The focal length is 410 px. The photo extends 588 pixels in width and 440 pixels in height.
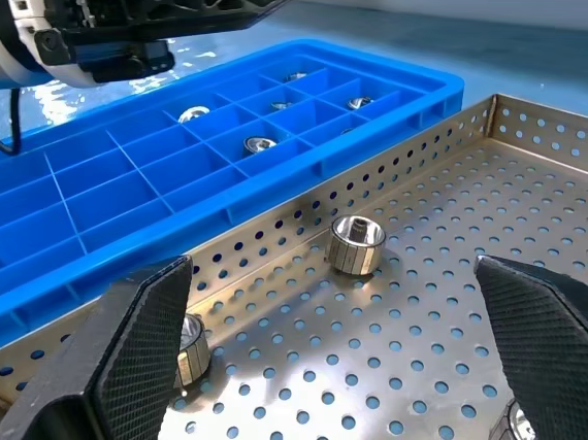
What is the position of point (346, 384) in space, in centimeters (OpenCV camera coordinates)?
(2.5, 8.1, 19.8)

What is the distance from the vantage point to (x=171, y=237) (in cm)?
22.4

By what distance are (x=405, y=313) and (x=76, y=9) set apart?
0.213 meters

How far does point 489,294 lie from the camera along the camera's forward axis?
9.8 centimetres

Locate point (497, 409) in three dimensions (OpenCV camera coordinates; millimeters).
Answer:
(91, 85, 180)

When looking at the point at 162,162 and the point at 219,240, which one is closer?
the point at 219,240

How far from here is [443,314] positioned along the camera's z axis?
0.731ft

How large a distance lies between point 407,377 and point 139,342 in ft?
0.526

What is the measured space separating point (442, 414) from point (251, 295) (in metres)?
0.122

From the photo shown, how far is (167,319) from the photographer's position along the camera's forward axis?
85 mm

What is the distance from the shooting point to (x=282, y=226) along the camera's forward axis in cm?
26.3

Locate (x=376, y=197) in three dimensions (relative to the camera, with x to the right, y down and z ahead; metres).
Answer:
(0.061, -0.017, 0.308)

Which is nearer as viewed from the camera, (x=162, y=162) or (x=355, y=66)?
(x=162, y=162)

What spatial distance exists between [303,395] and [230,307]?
0.072 metres

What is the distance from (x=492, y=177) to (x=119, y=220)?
0.276 m

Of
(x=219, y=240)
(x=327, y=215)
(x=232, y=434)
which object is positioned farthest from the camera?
(x=327, y=215)

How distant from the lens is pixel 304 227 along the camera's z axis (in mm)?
277

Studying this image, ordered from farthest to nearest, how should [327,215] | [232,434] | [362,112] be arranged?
1. [362,112]
2. [327,215]
3. [232,434]

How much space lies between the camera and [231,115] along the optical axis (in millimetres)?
396

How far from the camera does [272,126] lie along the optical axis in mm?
350

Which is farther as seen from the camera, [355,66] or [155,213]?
[355,66]

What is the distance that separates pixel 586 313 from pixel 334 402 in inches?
5.68

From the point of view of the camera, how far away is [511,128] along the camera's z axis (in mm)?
341
